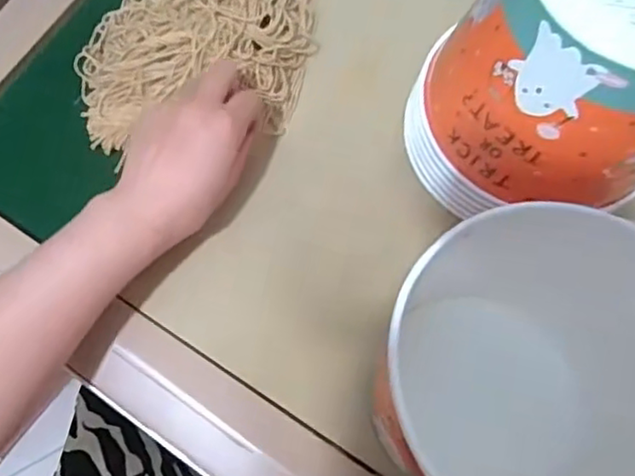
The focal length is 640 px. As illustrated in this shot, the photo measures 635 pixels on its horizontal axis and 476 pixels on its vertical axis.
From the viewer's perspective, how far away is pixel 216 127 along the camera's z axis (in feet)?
1.23

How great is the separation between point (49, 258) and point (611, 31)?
30.9 cm

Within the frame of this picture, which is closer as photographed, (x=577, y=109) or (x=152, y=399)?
(x=577, y=109)

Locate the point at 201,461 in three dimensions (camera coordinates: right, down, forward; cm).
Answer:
(-7.9, 14.9, 43.0)

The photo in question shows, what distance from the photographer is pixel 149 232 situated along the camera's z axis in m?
0.37

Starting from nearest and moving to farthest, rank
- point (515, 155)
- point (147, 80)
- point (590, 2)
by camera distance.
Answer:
point (590, 2)
point (515, 155)
point (147, 80)

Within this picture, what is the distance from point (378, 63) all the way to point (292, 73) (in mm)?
75

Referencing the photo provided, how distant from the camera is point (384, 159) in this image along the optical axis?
1.670ft

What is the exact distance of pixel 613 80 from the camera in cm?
32.8

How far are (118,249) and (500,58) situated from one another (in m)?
0.24

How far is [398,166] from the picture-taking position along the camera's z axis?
505 mm

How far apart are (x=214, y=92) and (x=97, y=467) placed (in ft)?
1.13

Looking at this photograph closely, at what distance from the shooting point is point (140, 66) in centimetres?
44.8

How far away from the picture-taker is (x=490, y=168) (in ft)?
1.39

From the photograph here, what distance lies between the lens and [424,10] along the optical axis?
526 mm

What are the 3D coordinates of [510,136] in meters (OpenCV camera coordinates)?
(0.109, -0.060, 0.396)

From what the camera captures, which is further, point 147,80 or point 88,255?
point 147,80

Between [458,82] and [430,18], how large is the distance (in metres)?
0.14

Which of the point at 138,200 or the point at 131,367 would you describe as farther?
the point at 131,367

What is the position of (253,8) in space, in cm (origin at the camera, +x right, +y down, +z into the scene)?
(-4.8, -16.9, 46.5)

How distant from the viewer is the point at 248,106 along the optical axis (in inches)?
15.81

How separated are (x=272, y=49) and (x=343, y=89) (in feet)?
0.25

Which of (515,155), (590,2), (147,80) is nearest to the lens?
(590,2)
